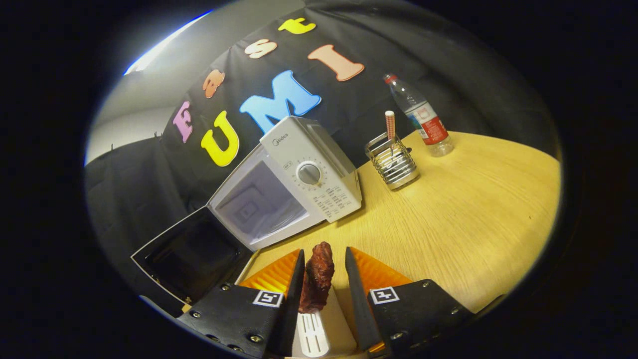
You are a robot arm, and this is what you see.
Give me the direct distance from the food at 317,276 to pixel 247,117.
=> 85.7cm
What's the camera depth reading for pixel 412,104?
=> 24.1cm
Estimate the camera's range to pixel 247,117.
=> 70.5cm
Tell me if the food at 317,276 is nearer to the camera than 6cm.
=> No
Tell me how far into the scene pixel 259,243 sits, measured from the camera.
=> 41.6cm
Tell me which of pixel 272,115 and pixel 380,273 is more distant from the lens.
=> Pixel 272,115
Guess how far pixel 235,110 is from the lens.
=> 69.9cm
